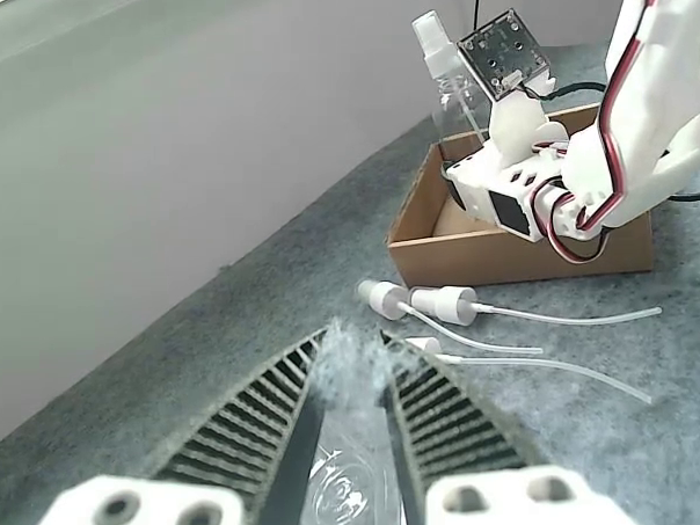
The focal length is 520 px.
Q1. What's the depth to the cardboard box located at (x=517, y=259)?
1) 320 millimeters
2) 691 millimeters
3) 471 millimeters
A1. 1

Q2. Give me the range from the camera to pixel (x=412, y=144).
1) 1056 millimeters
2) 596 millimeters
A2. 2

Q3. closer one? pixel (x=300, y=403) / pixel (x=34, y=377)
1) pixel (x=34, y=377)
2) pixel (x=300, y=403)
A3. 2

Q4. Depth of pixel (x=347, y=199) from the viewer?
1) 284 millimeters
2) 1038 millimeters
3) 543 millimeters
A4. 3

